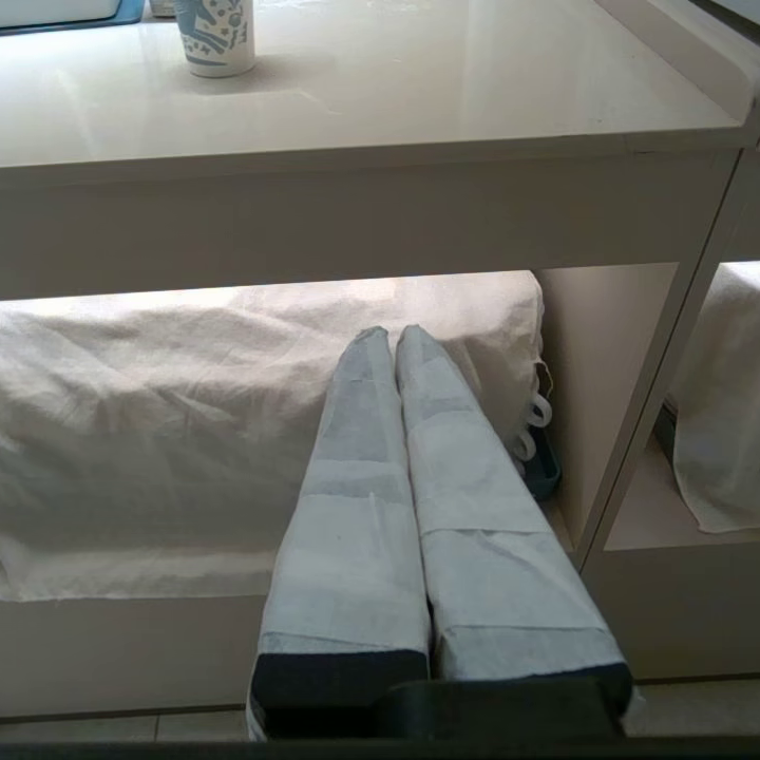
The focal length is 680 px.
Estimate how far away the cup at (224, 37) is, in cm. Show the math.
True size ≈ 5.3 cm
Opposite edges: (181, 39), (252, 36)
Size in the image = √((252 − 181)² + (39 − 36)²) = 71 px
Depth = focal length × true size / size in the image = 680 × 5.3 / 71 = 50.8 cm
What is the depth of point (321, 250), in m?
0.479
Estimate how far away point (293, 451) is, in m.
0.749
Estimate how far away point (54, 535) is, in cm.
79.0
